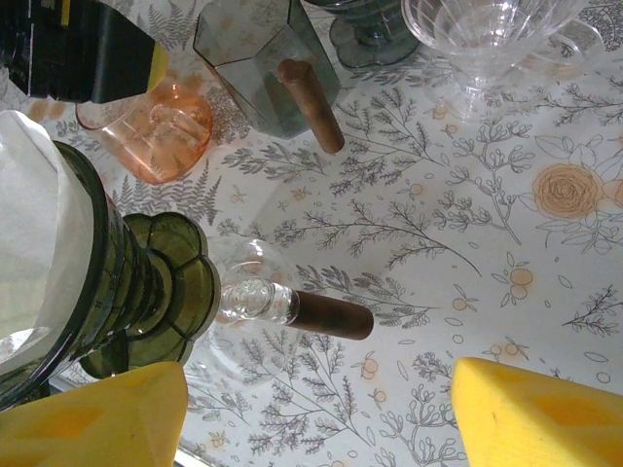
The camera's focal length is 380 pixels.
Question: Which side of the photo is the white coffee filter located at <29, 233> on, left or right?
a. right b. left
Answer: b

Question: If only the left half of the picture were kept, would the white coffee filter located at <29, 233> be cropped out?
a. no b. yes
Answer: a

